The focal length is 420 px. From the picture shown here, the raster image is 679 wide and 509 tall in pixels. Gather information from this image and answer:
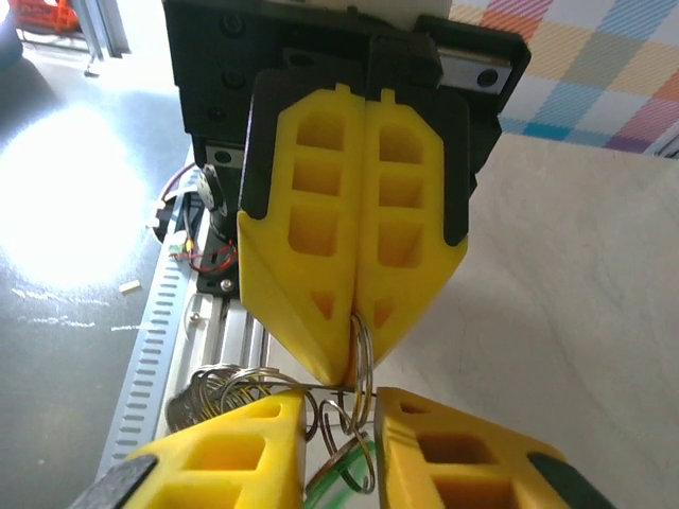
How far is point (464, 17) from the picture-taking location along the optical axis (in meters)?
0.605

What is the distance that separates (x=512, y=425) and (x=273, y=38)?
1.546ft

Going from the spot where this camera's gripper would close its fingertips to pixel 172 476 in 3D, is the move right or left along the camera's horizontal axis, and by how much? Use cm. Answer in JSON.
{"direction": "left", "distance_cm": 2.5}

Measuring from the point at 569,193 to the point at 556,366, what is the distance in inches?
12.01

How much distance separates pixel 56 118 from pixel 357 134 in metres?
0.627

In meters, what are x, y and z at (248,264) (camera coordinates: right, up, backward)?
(-0.018, -0.002, -0.087)

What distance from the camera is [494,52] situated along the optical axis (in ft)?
0.395

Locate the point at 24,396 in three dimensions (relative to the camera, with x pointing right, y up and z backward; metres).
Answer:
(-0.290, -0.131, -0.386)

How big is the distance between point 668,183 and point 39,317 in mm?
955

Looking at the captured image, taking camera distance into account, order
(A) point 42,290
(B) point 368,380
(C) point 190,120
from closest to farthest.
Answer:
(B) point 368,380, (C) point 190,120, (A) point 42,290

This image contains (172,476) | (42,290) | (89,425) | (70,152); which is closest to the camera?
(172,476)

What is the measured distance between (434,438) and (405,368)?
0.410 metres

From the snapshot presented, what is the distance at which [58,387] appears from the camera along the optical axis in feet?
1.296

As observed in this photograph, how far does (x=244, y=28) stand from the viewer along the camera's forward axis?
10.3 cm

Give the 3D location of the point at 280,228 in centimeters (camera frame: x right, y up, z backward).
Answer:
(-1.1, 0.6, -8.4)

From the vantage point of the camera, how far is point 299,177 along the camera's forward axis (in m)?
0.091

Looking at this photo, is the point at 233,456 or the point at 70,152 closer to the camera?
the point at 233,456

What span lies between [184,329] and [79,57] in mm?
484

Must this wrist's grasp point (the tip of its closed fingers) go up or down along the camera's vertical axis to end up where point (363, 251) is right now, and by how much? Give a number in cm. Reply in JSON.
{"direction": "up", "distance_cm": 3.6}

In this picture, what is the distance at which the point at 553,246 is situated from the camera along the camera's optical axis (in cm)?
59.7

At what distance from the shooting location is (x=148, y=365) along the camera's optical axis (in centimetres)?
42.1

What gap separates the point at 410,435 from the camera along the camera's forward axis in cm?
7.0

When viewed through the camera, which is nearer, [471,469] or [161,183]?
[471,469]

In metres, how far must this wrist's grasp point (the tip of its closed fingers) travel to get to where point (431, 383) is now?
0.398

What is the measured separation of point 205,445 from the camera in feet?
0.230

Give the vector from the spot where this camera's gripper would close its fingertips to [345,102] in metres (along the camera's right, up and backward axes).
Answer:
(0.001, 0.070, -0.002)

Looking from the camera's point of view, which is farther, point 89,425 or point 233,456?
point 89,425
